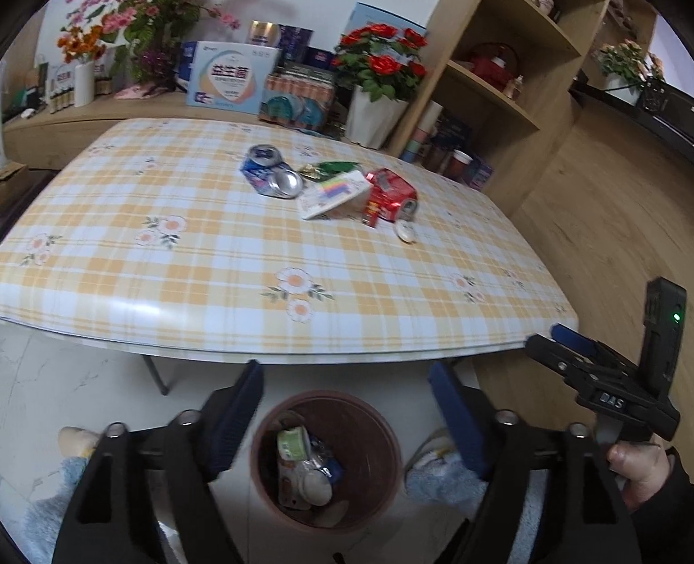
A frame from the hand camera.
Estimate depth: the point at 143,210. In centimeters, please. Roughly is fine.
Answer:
28 cm
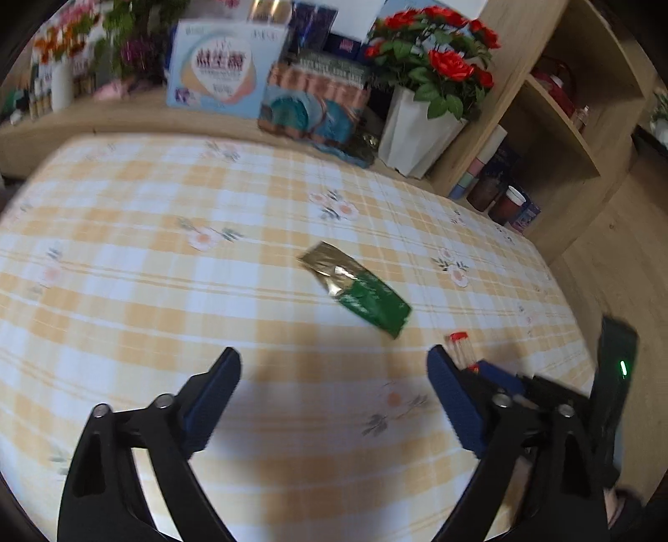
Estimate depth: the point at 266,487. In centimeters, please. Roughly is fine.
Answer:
12 cm
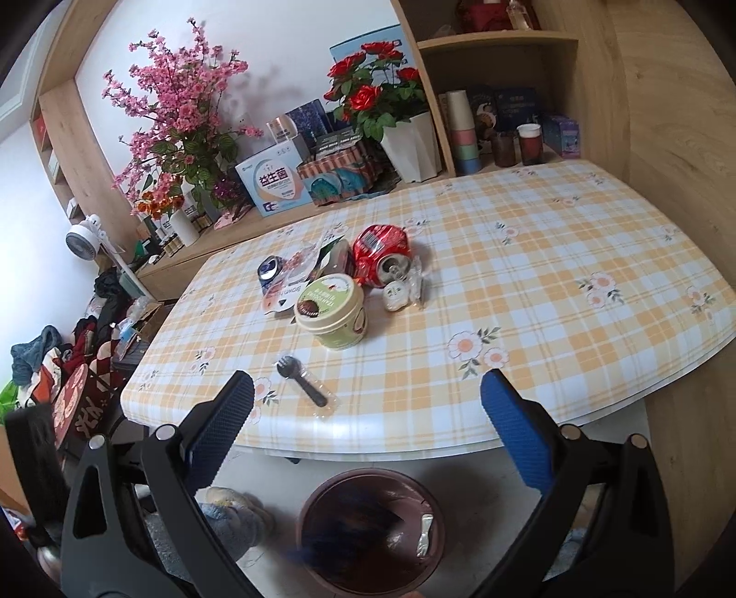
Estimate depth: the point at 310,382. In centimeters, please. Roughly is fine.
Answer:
33 cm
